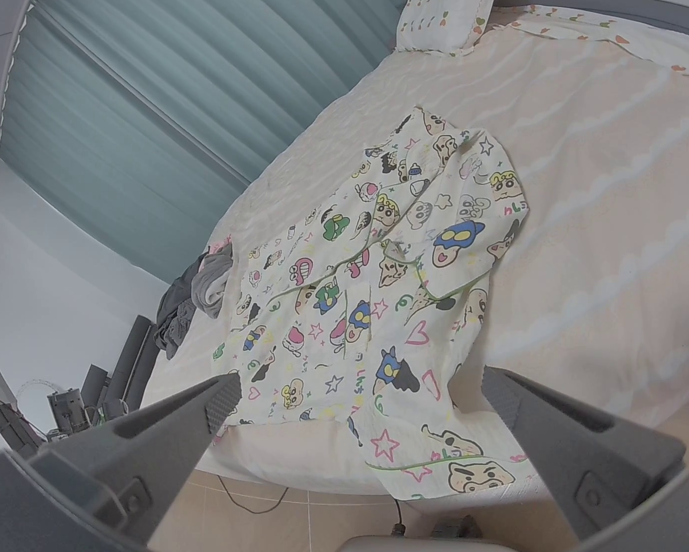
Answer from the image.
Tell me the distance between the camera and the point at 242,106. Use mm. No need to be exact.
1367 mm.
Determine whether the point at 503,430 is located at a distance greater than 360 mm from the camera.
No.
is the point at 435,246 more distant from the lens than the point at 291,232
No.
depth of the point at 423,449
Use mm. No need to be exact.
182 mm.
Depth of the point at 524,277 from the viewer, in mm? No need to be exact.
190 mm.
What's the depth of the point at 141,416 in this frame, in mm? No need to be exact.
51 mm.
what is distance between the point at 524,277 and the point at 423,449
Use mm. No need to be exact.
163 mm.
